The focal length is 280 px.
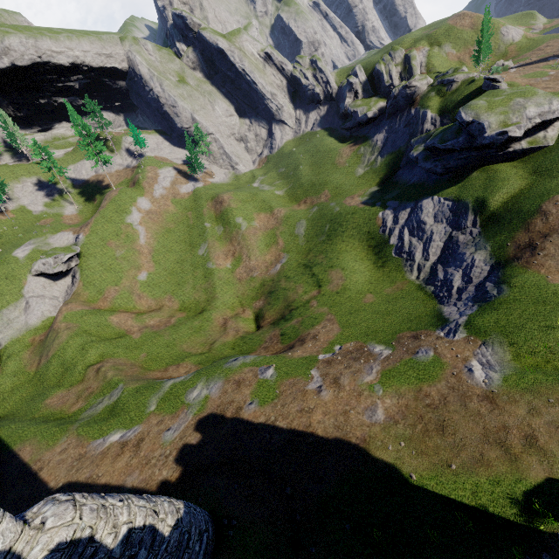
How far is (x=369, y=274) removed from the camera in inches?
1542

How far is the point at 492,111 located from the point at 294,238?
31155 millimetres

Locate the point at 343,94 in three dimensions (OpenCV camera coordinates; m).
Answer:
(14.84, -42.71, 64.62)

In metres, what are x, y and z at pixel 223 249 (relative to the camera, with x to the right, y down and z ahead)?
(-10.61, -5.68, 52.66)

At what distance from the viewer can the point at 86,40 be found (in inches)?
2547

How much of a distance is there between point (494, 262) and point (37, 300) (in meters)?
61.8

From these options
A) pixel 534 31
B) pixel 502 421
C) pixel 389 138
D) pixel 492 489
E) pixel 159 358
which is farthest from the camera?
pixel 534 31

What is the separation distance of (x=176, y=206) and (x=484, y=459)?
202 ft

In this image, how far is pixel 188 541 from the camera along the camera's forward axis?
12.0m

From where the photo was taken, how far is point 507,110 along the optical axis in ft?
106

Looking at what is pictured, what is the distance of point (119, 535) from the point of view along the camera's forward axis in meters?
9.94

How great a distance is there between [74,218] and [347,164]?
58591 millimetres

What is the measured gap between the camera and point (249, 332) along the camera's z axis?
39.5m

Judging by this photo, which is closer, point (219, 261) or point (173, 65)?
point (219, 261)

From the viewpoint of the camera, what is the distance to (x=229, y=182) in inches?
2692

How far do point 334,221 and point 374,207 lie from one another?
6.57 m

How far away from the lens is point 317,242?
47.6m

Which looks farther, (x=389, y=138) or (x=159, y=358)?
(x=389, y=138)

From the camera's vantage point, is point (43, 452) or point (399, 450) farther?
point (43, 452)

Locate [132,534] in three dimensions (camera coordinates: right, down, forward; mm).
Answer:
(-5438, 9441, 10328)

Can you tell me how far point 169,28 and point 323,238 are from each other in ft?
253

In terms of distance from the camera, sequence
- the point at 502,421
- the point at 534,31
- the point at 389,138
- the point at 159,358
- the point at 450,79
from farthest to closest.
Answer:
1. the point at 534,31
2. the point at 389,138
3. the point at 450,79
4. the point at 159,358
5. the point at 502,421

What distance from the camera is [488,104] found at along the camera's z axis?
33.6 metres
